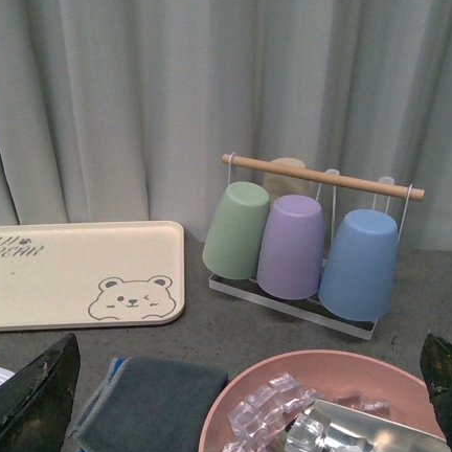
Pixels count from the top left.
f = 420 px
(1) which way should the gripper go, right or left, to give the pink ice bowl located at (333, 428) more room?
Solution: left
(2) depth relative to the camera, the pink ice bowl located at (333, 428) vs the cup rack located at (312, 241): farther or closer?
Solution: closer
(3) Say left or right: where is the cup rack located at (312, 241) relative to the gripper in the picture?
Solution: right
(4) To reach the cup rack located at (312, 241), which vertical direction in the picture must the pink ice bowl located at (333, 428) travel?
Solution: up
